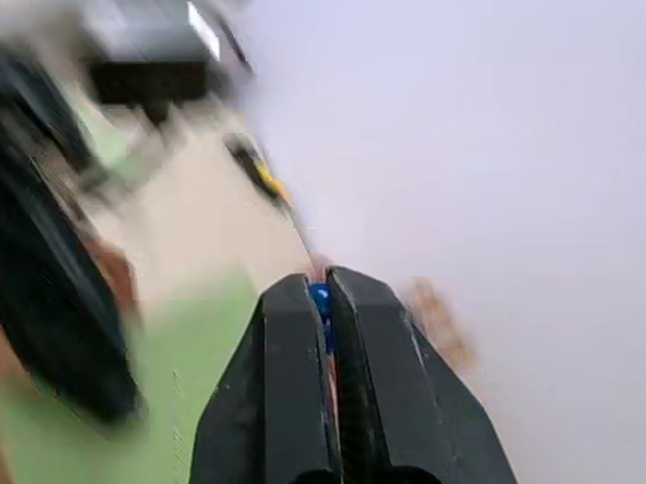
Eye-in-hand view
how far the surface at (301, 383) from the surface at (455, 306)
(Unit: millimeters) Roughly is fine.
As the crow flies, the surface at (301, 383) to the surface at (455, 306) is 667mm.

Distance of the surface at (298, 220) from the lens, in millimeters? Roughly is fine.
The z-distance from the camera to the surface at (298, 220) is 857mm.

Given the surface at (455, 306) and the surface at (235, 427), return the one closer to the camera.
From the camera's viewpoint, the closer of the surface at (455, 306) and the surface at (235, 427) is the surface at (235, 427).

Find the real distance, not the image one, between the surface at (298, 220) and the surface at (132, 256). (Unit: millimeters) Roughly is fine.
The distance separating the surface at (298, 220) and the surface at (132, 256) is roughly 477mm.

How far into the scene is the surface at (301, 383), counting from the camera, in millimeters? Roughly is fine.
Relative to the camera, the surface at (301, 383) sits at a depth of 68mm.

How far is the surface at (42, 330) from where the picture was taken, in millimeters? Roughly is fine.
The camera sees the surface at (42, 330) at a depth of 138mm.

